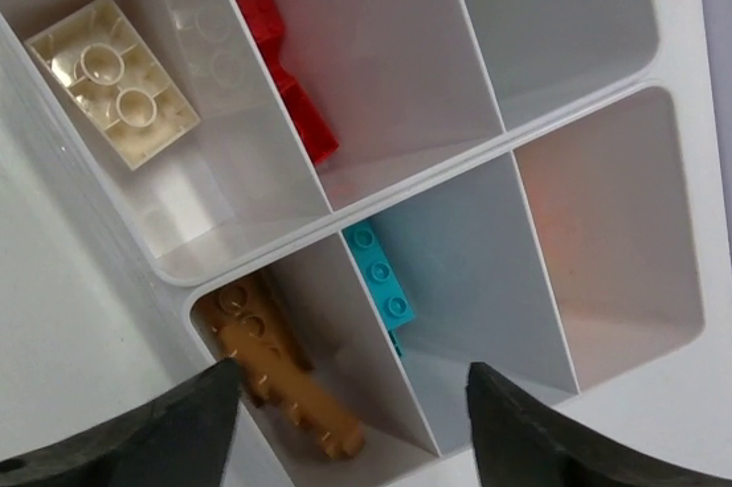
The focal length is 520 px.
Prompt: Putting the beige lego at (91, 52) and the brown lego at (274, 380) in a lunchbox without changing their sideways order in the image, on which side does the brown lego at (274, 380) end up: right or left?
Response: Right.

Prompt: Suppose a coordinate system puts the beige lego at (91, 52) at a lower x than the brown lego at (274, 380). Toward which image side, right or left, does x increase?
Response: Right.

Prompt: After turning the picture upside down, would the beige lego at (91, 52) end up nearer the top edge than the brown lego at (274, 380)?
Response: No.

